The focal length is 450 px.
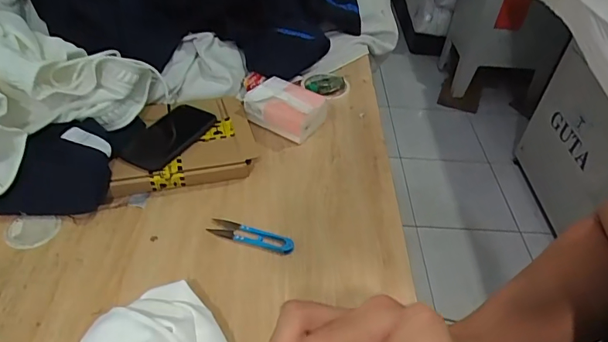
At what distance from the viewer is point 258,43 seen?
34.18 inches

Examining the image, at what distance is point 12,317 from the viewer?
50.4 centimetres

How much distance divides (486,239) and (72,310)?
1.564 meters

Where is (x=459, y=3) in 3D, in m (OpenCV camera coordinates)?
(0.789, -0.848, 2.260)

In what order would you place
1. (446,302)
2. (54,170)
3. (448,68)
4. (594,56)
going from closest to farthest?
(54,170) < (594,56) < (446,302) < (448,68)

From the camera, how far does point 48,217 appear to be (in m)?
0.610

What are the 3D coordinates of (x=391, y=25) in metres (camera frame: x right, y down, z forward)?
(0.222, -0.367, 1.130)

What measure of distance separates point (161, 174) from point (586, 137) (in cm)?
147.0

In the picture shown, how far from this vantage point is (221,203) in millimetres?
652

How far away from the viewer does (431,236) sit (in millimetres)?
1730

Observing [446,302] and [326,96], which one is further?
[446,302]

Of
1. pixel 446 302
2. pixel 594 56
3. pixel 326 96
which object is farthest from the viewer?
pixel 446 302

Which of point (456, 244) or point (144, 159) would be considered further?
point (456, 244)

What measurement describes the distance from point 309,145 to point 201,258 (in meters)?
0.279

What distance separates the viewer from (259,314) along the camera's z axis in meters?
0.528

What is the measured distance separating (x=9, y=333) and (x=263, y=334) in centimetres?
27.8

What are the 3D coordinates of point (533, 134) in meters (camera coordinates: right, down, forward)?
(0.932, -0.149, 1.813)

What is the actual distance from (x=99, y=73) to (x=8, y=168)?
178 millimetres

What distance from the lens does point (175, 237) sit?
0.605 meters

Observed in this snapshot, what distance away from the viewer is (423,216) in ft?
5.858

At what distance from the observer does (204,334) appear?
17.18 inches

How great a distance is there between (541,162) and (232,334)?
1.595m

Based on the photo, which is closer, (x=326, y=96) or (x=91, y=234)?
(x=91, y=234)
